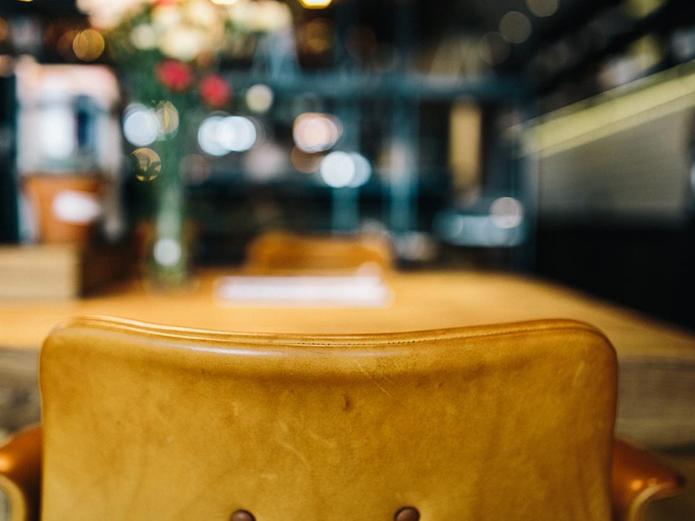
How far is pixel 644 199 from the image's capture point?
567 cm

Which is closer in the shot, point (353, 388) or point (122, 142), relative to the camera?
point (353, 388)

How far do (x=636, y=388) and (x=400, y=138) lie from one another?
16.4ft

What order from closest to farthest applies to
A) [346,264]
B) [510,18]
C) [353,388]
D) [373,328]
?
[353,388] → [373,328] → [346,264] → [510,18]

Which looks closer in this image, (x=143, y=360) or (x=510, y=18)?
(x=143, y=360)

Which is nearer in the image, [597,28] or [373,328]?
[373,328]

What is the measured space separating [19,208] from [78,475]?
4.29ft

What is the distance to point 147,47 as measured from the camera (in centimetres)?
156

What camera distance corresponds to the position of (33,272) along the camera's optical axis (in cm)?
142

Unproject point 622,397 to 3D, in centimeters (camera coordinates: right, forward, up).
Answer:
(43, 99, -21)

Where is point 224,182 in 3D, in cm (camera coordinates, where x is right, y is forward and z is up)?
(-119, 606, 75)

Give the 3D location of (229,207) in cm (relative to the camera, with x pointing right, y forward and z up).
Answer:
(-120, 640, 54)

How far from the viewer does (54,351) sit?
0.57 m

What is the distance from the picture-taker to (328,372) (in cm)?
52

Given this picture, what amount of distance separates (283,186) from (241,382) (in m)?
5.59

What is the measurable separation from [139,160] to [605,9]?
218 inches

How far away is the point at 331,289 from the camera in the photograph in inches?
63.3

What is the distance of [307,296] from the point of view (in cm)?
153

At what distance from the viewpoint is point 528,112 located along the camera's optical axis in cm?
606

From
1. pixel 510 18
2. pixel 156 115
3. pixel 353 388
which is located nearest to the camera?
pixel 353 388

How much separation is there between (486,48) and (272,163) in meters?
4.49

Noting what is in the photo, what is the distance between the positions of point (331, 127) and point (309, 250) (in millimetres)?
7347

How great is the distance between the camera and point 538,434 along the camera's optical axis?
0.56 m
